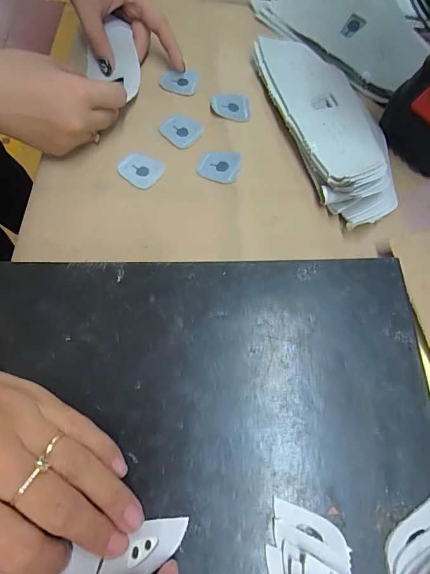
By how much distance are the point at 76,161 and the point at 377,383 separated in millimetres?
304

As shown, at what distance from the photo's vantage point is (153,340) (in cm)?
23.6

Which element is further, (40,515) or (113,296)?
(113,296)

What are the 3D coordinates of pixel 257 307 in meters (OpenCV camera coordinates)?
(0.029, 0.014, 0.247)

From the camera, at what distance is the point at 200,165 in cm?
32.0

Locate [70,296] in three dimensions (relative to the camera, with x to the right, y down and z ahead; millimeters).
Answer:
(-100, 6, 247)

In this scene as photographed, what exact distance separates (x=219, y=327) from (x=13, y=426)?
0.128 m

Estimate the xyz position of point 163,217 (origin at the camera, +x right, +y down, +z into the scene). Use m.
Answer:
(-0.043, -0.058, 0.299)

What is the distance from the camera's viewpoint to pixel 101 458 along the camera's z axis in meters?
0.187

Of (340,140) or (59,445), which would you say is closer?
(59,445)

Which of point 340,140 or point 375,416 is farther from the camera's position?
point 340,140

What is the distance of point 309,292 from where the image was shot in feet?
0.825

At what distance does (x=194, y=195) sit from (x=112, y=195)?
0.230 ft

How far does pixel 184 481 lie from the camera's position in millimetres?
203

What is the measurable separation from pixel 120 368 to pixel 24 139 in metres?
0.204

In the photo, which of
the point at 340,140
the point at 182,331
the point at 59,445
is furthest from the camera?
the point at 340,140

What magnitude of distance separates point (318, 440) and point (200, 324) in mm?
102

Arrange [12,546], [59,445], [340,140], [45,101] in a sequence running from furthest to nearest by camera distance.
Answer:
[340,140]
[45,101]
[59,445]
[12,546]

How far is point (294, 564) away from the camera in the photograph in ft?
0.588

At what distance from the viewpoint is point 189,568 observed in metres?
0.188

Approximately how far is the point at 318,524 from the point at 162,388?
0.373 feet

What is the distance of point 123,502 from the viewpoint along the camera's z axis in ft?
0.606

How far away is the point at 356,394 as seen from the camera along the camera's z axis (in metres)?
0.222
